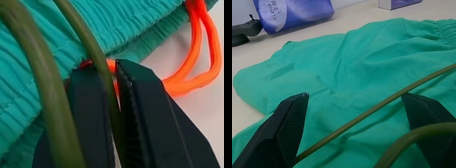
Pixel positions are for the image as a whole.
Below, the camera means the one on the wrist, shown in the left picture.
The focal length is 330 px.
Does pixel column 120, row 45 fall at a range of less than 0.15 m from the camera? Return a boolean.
true
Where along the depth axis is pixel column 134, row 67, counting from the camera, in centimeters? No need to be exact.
9 cm
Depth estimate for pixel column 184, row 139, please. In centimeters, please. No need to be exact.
7 cm
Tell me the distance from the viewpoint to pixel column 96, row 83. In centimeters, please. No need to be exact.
8 cm
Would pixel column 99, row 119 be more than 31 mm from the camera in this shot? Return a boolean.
true
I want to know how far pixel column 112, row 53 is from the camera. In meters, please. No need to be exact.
0.12 m
